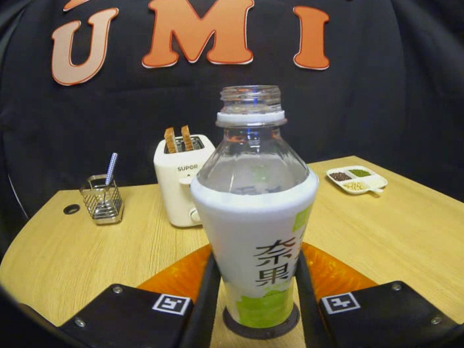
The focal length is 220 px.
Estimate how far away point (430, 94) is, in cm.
76.9
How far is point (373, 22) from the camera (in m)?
0.713
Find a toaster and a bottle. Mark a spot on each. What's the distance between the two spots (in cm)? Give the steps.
Toaster: pixel (178, 166), depth ≈ 33.0 cm
Bottle: pixel (254, 184), depth ≈ 8.6 cm
Difference across the image ≈ 12.8 cm
Depth difference = 33.0 - 8.6 = 24.4 cm
Distance = sqrt(difference across the image^2 + depth difference^2) = sqrt(12.8^2 + 24.4^2) = 27.6 cm
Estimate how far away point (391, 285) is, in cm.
6.7
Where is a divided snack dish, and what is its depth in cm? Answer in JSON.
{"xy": [356, 179], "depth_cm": 55.2}
